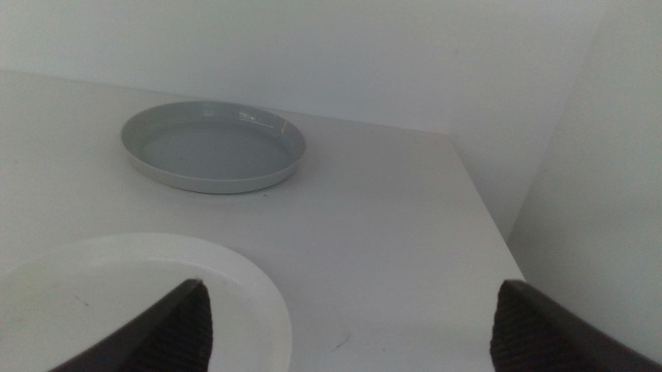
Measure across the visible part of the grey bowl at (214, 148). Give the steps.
Actual span ≈ 18.2 cm
Edge pixels: (122, 139), (302, 155)
Span in the image = sqrt((302 - 122)^2 + (155 - 139)^2) = 181 px
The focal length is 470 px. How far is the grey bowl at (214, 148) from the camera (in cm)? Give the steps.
Depth = focal length * actual span / span in the image = 470 * 18.2 / 181 = 47.3 cm
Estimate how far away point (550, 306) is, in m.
0.10
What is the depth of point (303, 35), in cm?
58.7
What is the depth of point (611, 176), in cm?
52.9
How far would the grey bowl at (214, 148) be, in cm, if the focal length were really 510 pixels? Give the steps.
Depth = focal length * actual span / span in the image = 510 * 18.2 / 181 = 51.3 cm
